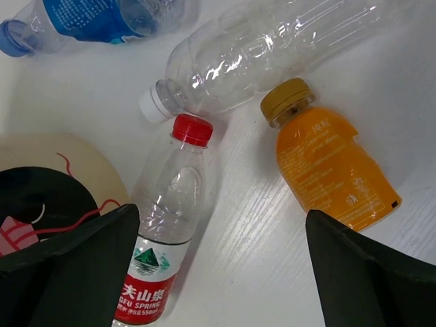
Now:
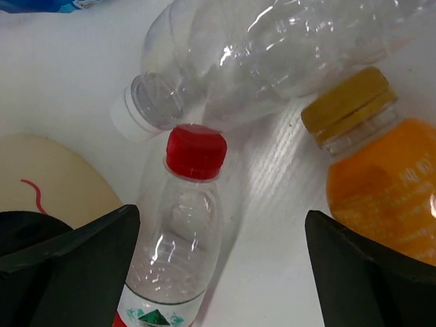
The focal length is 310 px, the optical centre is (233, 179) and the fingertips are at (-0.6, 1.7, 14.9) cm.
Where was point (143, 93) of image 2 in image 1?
[165, 88]
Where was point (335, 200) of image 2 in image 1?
[279, 153]
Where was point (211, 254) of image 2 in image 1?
[195, 212]
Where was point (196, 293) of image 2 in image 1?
[181, 239]
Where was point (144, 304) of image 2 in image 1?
[141, 242]
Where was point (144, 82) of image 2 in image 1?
[165, 82]
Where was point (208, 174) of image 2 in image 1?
[200, 142]
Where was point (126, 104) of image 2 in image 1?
[152, 95]
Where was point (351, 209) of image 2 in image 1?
[288, 157]
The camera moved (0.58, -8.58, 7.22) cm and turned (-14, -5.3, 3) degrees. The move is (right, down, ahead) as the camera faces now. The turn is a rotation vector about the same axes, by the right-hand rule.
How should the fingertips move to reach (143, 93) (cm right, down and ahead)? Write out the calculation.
Same point in image 1: (165, 88)
Lens distortion: small
Without the rotation = (165, 88) rotated by (14, 5.3, -3) degrees = (182, 3)
Parallax in y = 3 − 93 = -90 px
Pixels from centre = 3 − 179 = -176 px
Depth = (focal length × move down − pixels from centre × move ahead) ÷ parallax = (310 × (-8.58) − (-176) × 7.22) ÷ (-90) = (-2659.8 − (-1270.72)) ÷ (-90) = -1389.08 ÷ (-90) = 15.4 cm
Right of the camera = (x − centre x) × depth ÷ focal length = (143 − 233) × 15.4 ÷ 310 = -4.5 cm
Down from the camera = (y − centre y) × depth ÷ focal length = (93 − 179) × 15.4 ÷ 310 = -4.3 cm
Offset = (right, down, depth) − fingertips = (-4.5, -4.3, 15.4) − (-0.6, 1.7, 14.9) = (-3.9, -6.0, 0.5) cm
Between the fingers? no
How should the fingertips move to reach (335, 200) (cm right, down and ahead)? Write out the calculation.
Same point in image 1: (279, 153)
Lens distortion: small
Without the rotation = (279, 153) rotated by (14, 5.3, -3) degrees = (309, 69)
Parallax in y = 69 − 200 = -131 px
Pixels from centre = 69 − 179 = -110 px
Depth = (focal length × move down − pixels from centre × move ahead) ÷ parallax = (310 × (-8.58) − (-110) × 7.22) ÷ (-131) = (-2659.8 − (-794.2)) ÷ (-131) = -1865.6 ÷ (-131) = 14.2 cm
Right of the camera = (x − centre x) × depth ÷ focal length = (335 − 233) × 14.2 ÷ 310 = 4.7 cm
Down from the camera = (y − centre y) × depth ÷ focal length = (200 − 179) × 14.2 ÷ 310 = 1.0 cm
Offset = (right, down, depth) − fingertips = (4.7, 1.0, 14.2) − (-0.6, 1.7, 14.9) = (5.3, -0.7, -0.7) cm
Between the fingers? no
